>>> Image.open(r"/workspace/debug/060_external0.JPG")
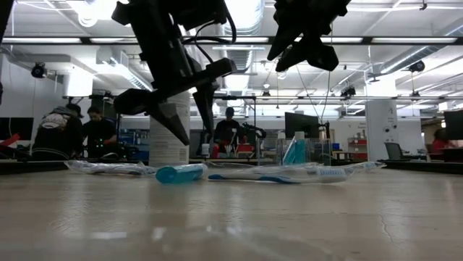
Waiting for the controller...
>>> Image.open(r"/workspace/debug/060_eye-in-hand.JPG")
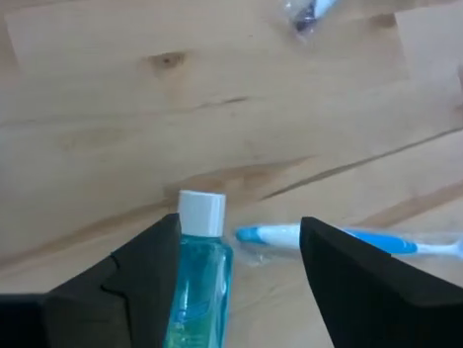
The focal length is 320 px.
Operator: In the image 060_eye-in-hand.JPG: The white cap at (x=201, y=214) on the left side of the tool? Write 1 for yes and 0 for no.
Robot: 1
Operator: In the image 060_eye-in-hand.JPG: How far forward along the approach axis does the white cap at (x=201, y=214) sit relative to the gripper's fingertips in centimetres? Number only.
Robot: 3.8
